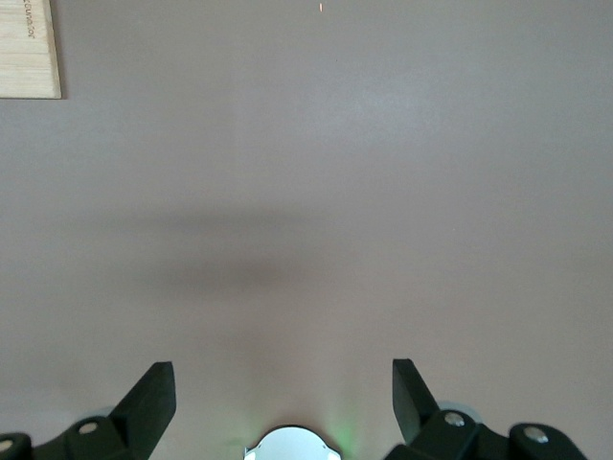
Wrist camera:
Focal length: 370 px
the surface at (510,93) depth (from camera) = 57.8 cm
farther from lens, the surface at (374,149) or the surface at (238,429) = the surface at (238,429)
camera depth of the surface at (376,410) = 70.3 cm
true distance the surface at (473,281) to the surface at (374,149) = 28.9 cm
